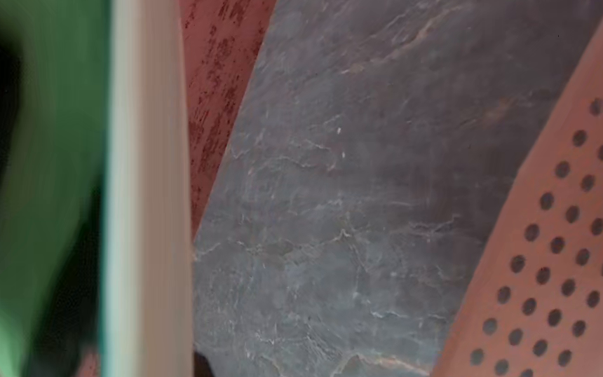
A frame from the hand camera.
How far from pixel column 214, row 67 is pixel column 332, row 202?
a: 352 mm
b: 1307 mm
c: 183 mm
d: 678 mm
Answer: a
What's the depth to pixel column 214, row 67?
a: 733 mm
b: 229 mm
c: 410 mm
Answer: a
Give me the range from the camera to pixel column 490, row 339.
a: 261 mm
b: 128 mm
Answer: a
